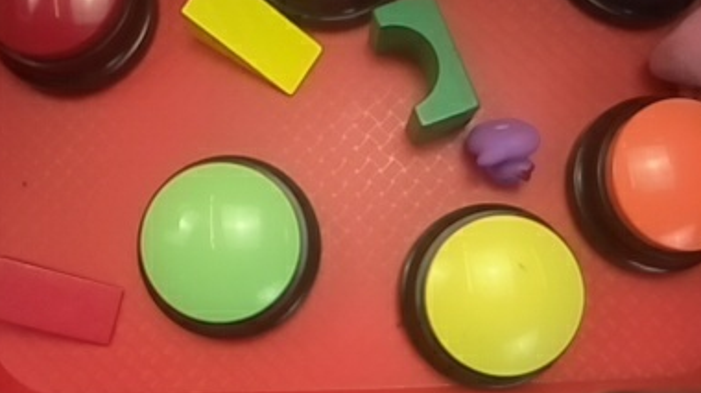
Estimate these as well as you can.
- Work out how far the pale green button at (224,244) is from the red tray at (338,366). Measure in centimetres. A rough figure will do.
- ~8 centimetres
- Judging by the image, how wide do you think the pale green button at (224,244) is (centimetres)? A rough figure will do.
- ~8 centimetres
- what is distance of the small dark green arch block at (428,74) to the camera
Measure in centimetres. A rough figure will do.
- ~29 centimetres
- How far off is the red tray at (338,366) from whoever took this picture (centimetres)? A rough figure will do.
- ~29 centimetres
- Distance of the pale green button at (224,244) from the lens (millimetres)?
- ~260 millimetres
